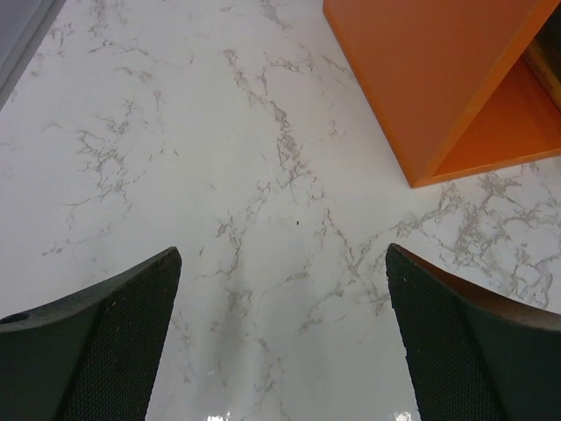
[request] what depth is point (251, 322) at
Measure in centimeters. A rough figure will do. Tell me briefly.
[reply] Point (251, 322) is at a depth of 23 centimeters.
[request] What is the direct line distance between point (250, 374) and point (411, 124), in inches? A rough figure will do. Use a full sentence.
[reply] In the real scene, point (250, 374) and point (411, 124) are separated by 8 inches, point to point.
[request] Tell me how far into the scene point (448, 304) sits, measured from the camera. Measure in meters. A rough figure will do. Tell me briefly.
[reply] Point (448, 304) sits 0.09 meters from the camera.
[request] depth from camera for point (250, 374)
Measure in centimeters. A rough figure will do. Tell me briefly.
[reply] Measured from the camera, point (250, 374) is 22 centimeters away.
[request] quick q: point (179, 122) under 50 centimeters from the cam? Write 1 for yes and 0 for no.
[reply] 1
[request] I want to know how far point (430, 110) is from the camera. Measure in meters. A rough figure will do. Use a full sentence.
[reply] In this image, the depth of point (430, 110) is roughly 0.23 meters.
